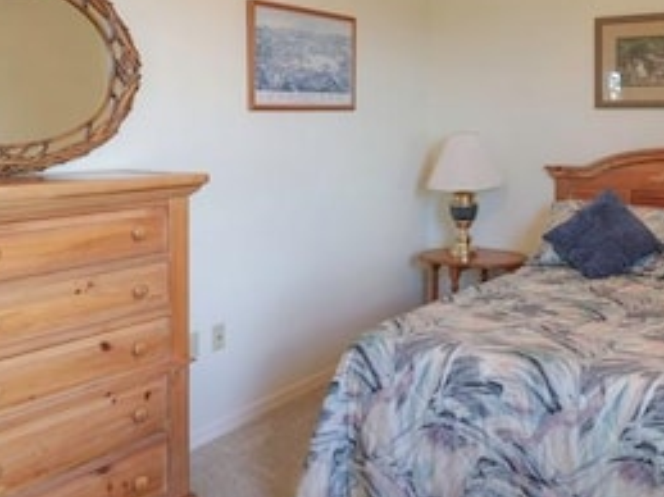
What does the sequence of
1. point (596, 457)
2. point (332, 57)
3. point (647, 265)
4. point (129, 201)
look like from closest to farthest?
point (596, 457) < point (129, 201) < point (647, 265) < point (332, 57)

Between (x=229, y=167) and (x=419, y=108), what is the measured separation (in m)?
1.57

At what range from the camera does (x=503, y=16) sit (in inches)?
164

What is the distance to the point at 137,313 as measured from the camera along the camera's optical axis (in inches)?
102

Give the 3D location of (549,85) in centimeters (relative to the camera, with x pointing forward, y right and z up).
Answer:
(404, 130, 97)

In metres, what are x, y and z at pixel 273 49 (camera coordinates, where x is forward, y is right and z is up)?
(3.53, -0.26, 0.97)

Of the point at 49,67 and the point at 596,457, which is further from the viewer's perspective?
the point at 49,67

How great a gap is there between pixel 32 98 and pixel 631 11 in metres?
2.93

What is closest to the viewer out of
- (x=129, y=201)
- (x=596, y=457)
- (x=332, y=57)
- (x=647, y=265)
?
(x=596, y=457)

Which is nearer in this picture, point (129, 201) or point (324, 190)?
point (129, 201)

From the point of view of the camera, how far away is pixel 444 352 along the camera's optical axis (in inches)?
90.7

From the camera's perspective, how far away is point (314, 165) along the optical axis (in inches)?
152

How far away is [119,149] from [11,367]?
38.1 inches

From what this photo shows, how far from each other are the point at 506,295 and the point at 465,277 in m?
1.58

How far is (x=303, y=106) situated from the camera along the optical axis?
3.73 meters

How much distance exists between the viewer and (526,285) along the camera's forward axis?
309 centimetres

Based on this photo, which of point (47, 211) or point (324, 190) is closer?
point (47, 211)

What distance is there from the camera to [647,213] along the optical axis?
343 centimetres

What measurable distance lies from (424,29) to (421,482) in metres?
3.03

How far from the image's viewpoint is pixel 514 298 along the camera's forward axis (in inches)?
113

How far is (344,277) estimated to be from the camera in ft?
13.5

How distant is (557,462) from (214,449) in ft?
5.79

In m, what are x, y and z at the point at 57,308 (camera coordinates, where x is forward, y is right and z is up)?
(2.38, -0.76, -0.15)
